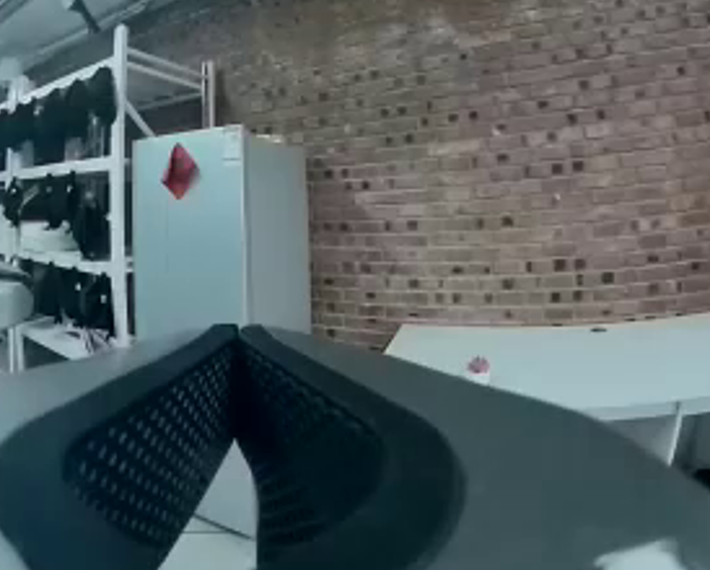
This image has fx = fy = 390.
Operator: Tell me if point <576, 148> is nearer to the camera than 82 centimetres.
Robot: No
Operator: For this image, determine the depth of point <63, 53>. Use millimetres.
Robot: 1996 millimetres
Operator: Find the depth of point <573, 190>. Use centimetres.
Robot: 141.9 centimetres
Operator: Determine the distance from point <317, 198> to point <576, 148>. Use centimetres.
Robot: 105.4 centimetres
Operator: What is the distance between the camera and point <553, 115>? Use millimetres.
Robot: 1367 millimetres
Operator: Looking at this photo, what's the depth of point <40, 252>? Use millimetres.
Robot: 1466 millimetres
